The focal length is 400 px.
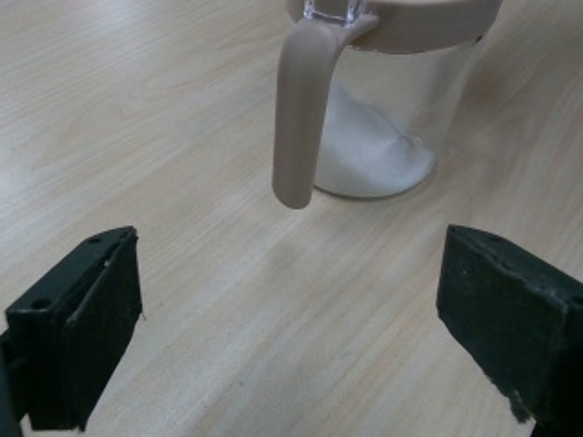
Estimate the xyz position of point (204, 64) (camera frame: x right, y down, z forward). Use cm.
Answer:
(-6.3, -11.2, 28.2)

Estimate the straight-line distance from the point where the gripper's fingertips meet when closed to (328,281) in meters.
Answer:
0.06

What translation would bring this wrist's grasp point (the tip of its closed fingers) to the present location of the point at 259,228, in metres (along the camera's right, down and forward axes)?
(-0.016, -0.002, 0.071)

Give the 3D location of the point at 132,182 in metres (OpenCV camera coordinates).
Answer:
(-0.083, -0.018, 0.198)

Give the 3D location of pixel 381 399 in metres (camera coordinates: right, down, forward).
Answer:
(0.030, 0.062, 0.137)

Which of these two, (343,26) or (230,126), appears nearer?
(343,26)

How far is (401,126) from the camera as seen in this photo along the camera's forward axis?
0.17m

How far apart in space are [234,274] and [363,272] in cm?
5.5

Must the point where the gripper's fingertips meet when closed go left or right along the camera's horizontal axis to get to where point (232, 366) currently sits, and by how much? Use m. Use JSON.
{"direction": "left", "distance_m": 0.022}

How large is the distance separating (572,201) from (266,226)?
0.489ft

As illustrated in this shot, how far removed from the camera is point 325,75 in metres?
0.12

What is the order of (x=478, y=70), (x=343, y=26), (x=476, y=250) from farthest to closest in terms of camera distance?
(x=478, y=70), (x=343, y=26), (x=476, y=250)

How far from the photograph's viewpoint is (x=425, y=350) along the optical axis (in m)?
0.15

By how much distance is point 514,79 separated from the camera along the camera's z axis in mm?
280

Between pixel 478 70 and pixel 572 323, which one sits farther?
pixel 478 70

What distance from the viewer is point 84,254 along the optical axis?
0.250 feet

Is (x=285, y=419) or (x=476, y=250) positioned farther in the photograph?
(x=285, y=419)

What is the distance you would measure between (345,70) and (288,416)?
0.12 metres

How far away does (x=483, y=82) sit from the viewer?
0.904 ft

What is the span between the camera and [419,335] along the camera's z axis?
0.15 meters

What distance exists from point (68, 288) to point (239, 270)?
106 millimetres

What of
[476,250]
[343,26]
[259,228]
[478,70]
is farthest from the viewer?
[478,70]

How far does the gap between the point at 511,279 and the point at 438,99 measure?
10.6 cm

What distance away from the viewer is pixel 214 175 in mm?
205

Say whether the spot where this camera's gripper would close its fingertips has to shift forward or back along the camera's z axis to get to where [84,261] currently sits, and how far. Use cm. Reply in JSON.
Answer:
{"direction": "back", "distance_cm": 4.0}

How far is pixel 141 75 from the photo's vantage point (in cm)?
26.8
